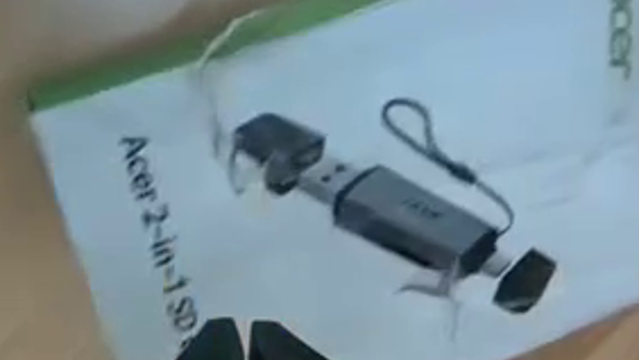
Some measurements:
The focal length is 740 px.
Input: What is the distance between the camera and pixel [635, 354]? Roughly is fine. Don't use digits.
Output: two hundred eight millimetres
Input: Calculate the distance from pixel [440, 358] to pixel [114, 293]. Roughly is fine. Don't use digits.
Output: seventy millimetres
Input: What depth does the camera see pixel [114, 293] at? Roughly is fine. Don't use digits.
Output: one hundred thirteen millimetres
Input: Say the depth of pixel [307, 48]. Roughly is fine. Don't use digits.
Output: one hundred seventeen millimetres
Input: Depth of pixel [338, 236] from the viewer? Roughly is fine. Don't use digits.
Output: one hundred thirty millimetres
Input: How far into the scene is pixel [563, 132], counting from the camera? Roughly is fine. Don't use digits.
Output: one hundred forty-seven millimetres
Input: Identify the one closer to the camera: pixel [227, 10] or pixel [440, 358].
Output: pixel [227, 10]
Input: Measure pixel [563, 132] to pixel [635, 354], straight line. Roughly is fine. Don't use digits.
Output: ninety-one millimetres
